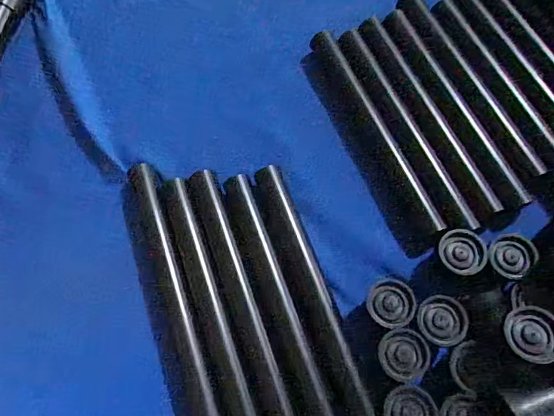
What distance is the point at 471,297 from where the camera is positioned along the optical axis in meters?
0.312

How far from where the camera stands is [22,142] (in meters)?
0.408

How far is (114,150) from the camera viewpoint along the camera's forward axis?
0.407m

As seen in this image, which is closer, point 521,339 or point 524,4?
point 521,339

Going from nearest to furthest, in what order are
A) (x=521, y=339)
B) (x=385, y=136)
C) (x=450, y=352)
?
1. (x=521, y=339)
2. (x=450, y=352)
3. (x=385, y=136)

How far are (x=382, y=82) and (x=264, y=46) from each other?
0.130 m

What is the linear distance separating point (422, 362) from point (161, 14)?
0.429 metres

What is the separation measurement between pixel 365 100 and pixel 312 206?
0.357 feet

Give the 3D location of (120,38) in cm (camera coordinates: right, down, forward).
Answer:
(-16.8, -18.1, 45.9)

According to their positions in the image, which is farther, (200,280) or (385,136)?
(385,136)

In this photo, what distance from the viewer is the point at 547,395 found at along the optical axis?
0.873ft

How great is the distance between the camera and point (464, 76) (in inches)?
15.80

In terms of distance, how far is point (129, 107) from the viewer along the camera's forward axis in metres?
0.435

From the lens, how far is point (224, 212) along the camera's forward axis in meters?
0.361

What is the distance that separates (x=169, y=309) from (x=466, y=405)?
0.735 feet

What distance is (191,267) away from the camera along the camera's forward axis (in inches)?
13.55

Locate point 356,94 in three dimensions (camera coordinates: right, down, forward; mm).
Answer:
(74, -105, 397)

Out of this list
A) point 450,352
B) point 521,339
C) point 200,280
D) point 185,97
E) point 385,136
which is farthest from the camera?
point 185,97

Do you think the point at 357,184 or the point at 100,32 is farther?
the point at 100,32

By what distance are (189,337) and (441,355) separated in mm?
184

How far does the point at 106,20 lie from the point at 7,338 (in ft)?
1.087

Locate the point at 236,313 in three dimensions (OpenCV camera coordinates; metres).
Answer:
(-0.032, 0.083, 0.335)

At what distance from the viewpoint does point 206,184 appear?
14.48 inches
